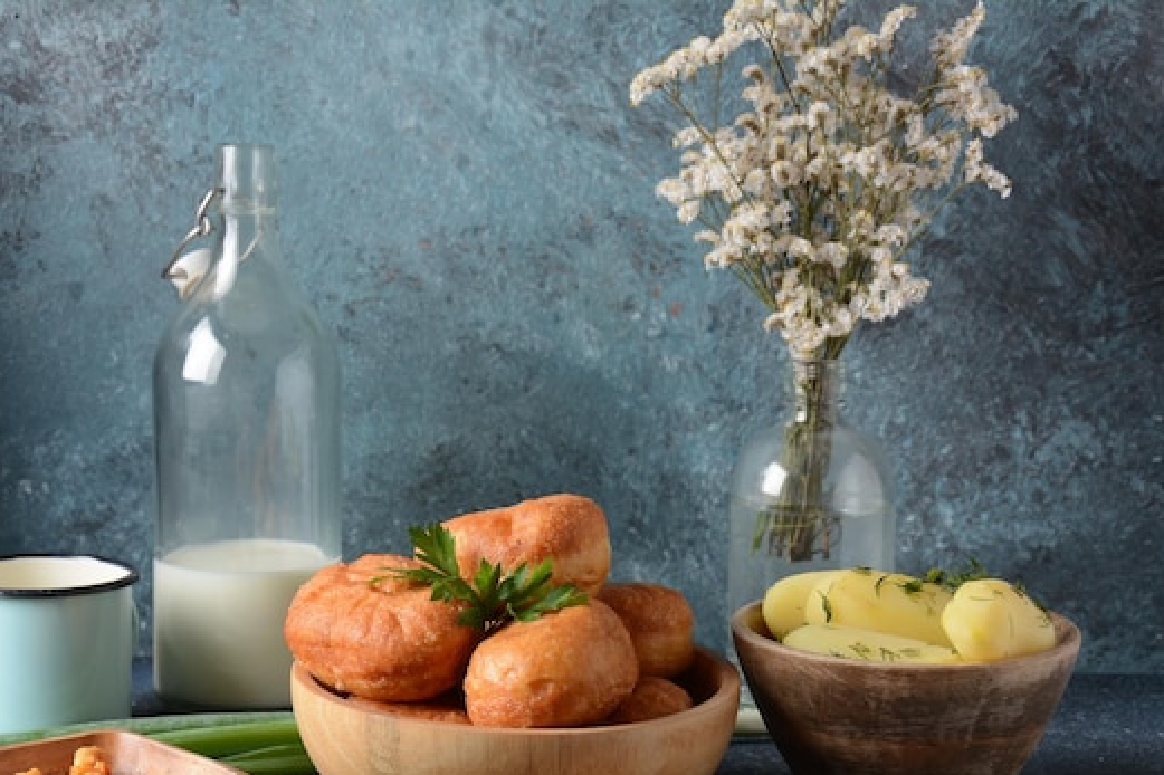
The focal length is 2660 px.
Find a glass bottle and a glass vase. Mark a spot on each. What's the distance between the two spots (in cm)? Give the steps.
Glass bottle: pixel (240, 454), depth ~ 144.3 cm
Glass vase: pixel (807, 492), depth ~ 137.6 cm
Difference across the image ~ 30.2 cm
Depth difference = 144.3 - 137.6 = 6.7 cm
Straight-line distance = sqrt(difference across the image**2 + depth difference**2) = sqrt(30.2**2 + 6.7**2) = 30.9 cm
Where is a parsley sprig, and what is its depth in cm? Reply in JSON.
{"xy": [485, 584], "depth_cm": 115.7}
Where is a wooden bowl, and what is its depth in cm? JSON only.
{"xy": [519, 771], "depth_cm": 110.4}
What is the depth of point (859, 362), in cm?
148.8
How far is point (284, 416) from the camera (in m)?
1.443
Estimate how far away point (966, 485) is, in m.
1.493
